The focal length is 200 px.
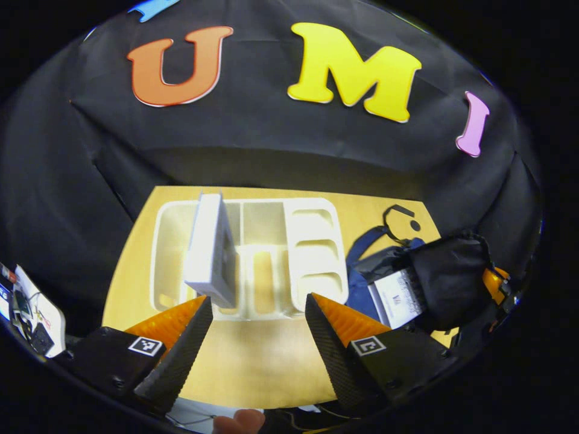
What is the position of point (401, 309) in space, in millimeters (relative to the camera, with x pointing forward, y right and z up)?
(359, 288, -250)

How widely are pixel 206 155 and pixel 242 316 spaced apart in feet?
1.59

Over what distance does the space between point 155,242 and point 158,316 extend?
23.5 centimetres

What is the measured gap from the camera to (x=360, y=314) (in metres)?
0.11

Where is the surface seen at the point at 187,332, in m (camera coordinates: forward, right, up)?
(0.078, -0.054, -0.075)

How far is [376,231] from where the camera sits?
0.56m

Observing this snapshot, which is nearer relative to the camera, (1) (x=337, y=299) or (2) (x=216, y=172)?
(1) (x=337, y=299)

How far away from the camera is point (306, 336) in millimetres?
345

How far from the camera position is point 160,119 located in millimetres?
352

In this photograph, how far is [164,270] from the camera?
0.29 m

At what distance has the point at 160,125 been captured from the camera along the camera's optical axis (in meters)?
0.37

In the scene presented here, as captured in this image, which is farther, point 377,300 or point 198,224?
point 377,300

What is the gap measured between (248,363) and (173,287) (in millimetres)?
247

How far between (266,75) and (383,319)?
2.248 feet

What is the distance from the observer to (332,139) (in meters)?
0.46

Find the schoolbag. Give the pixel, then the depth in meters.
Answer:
(374, 274), 0.434 meters

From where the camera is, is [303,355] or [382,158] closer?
[303,355]

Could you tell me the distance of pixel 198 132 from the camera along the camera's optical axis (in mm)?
413
